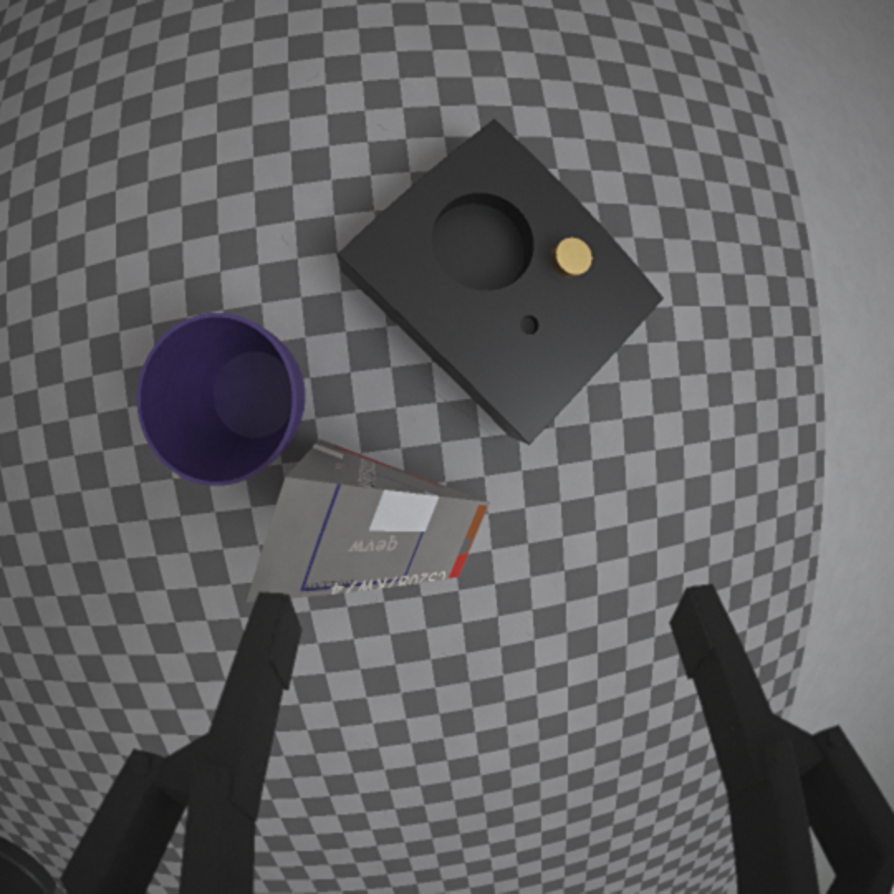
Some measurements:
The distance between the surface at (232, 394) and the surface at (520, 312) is 14.0 cm.
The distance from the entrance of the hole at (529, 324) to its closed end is 0.6 cm.
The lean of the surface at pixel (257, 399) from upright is 90 degrees.
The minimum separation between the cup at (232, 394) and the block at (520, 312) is 4.2 cm.
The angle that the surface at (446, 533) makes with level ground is 48 degrees.
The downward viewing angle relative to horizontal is 79 degrees.
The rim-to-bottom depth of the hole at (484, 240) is 1.5 cm.
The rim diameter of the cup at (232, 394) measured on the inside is 5.9 cm.
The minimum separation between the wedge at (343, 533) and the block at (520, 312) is 3.4 cm.
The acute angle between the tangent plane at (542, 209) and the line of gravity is 90 degrees.
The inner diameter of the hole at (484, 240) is 4.5 cm.
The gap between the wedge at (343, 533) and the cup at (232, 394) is 0.8 cm.
